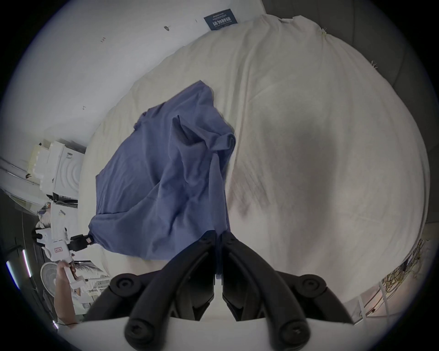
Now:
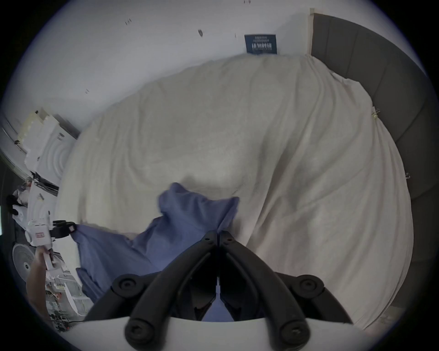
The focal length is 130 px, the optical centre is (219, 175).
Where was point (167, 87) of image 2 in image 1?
[151, 76]
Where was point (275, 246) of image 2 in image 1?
[241, 125]
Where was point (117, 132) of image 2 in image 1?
[120, 121]
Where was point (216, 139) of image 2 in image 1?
[189, 85]
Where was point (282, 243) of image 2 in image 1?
[247, 121]
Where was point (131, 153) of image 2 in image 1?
[133, 124]
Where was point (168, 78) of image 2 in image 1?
[151, 71]
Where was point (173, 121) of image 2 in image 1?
[160, 91]
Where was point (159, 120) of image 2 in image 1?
[150, 96]
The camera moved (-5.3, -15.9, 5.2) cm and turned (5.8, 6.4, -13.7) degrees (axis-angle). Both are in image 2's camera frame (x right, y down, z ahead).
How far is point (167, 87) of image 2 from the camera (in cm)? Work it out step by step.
In image 1: (151, 76)
Lens distortion: too large to triangulate
Depth by eye ~ 45.4 cm
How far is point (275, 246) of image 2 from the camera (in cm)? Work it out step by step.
In image 1: (241, 125)
Lens distortion: too large to triangulate
Depth by eye ~ 16.3 cm
